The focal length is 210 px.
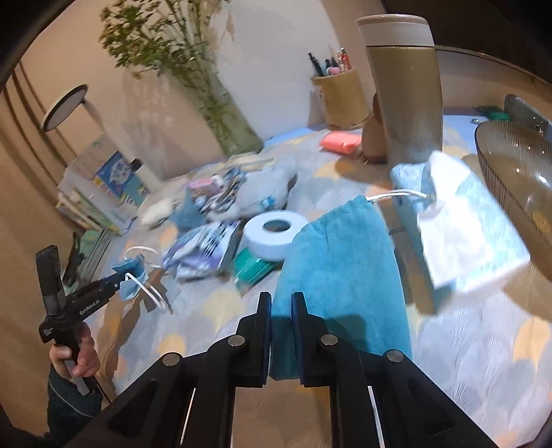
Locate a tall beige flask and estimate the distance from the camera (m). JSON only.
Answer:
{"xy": [404, 90], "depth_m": 0.115}

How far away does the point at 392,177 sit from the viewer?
0.161 meters

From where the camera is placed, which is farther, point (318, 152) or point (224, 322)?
point (318, 152)

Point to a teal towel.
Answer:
(342, 272)

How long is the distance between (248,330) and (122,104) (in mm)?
690

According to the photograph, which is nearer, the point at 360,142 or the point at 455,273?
the point at 455,273

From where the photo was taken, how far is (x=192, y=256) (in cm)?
22.6

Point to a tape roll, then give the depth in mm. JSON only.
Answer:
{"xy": [276, 233], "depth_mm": 197}

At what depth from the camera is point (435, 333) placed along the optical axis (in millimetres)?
116

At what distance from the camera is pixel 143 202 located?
590mm

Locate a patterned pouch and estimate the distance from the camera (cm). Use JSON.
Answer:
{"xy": [204, 252], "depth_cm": 22.7}

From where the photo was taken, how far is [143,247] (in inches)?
15.53

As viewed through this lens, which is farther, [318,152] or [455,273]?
[318,152]

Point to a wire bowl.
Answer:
(518, 179)

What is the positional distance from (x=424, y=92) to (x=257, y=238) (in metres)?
0.200

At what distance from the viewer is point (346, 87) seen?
27.4cm

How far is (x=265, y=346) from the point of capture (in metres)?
0.078

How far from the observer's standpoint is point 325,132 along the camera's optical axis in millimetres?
357

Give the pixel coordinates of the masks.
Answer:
(133, 277)

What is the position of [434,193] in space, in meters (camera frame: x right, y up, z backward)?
(0.102, 0.033, -0.108)

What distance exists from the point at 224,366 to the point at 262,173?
23.5cm

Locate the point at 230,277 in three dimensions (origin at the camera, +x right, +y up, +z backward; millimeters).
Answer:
(-55, -39, -236)

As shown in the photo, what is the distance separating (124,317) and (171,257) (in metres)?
0.187
